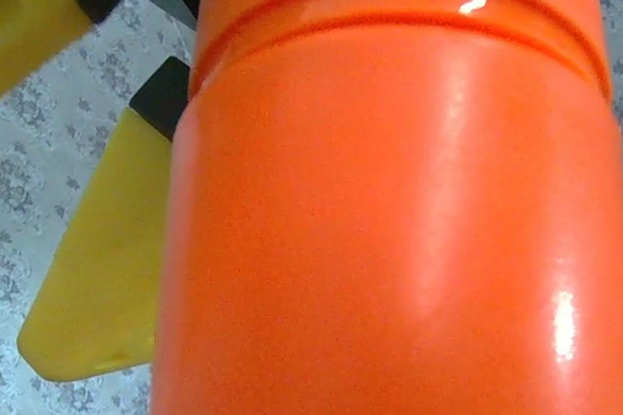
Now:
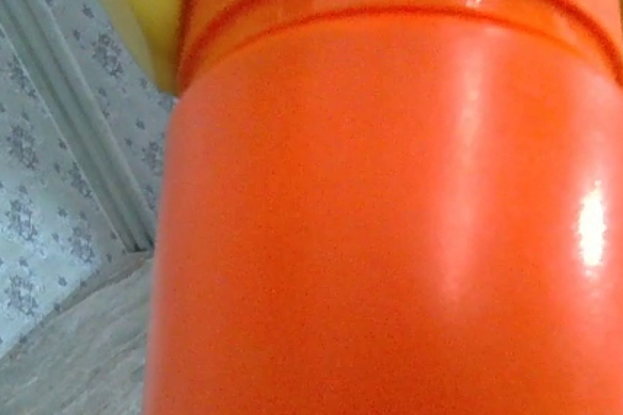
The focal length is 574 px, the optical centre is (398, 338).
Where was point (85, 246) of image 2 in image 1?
hidden
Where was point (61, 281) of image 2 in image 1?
hidden
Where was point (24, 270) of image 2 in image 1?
hidden
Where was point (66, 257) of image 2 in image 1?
hidden
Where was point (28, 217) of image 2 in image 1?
hidden
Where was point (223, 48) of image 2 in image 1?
moved
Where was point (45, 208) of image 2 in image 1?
hidden
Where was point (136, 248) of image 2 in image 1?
hidden
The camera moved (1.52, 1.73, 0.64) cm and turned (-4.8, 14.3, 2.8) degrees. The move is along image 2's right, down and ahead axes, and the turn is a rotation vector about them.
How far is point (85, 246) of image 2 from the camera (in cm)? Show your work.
Same point in image 1: hidden, so can't triangulate
Depth by eye ≈ 73.6 cm
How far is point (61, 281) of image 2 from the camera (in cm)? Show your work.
Same point in image 1: hidden, so can't triangulate
Depth by eye ≈ 70.0 cm
